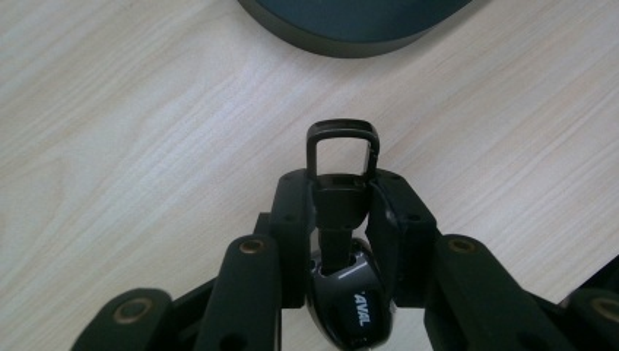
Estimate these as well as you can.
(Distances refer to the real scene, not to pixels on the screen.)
| point 269,103 / point 575,50 distance | 0.181 meters |
| point 409,106 depth (from camera) | 0.179 meters |
| camera-to-point 251,73 distance | 0.170 meters |
| measured distance point 251,73 to point 409,106 | 0.089 meters |
| measured depth of point 575,50 | 0.183 meters |
| point 530,269 depth estimate | 0.193 meters |
| depth of point 269,103 | 0.173 meters |
| est. distance point 78,299 to point 210,65 | 0.148 meters |
